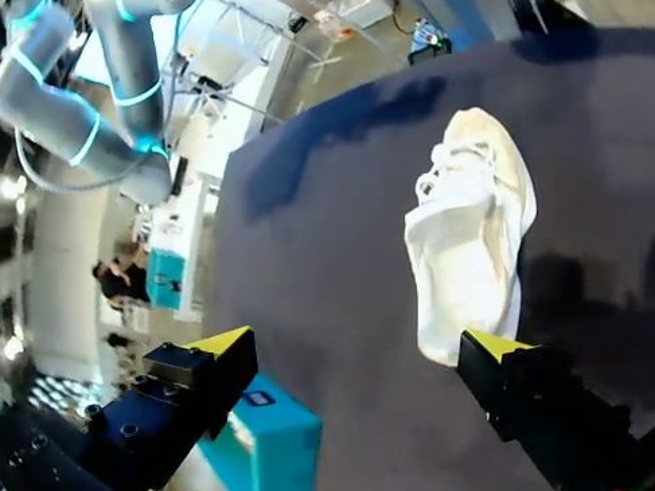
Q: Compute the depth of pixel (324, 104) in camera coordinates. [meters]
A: around 0.587 meters
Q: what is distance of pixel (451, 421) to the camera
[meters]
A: around 0.286 meters
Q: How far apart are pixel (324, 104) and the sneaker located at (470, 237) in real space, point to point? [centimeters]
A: around 50.9 centimeters
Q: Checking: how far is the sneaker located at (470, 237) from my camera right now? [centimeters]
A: around 20.3 centimeters
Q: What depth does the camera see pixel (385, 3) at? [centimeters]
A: around 146.5 centimeters
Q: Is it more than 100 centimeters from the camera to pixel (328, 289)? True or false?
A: false
